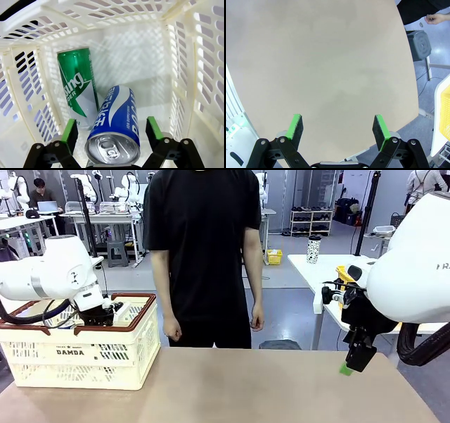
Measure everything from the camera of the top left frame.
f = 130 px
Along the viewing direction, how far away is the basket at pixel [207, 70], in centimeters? Somewhere near 9.0 cm.
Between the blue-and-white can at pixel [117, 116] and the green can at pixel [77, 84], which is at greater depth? The green can is the farther one.
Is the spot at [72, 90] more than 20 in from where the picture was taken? nope
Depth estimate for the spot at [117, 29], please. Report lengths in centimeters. Close to 19.0 cm.
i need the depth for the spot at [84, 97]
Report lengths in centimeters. 18.6 cm, roughly.
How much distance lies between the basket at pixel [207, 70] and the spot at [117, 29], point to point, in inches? The distance is about 5.8 in.
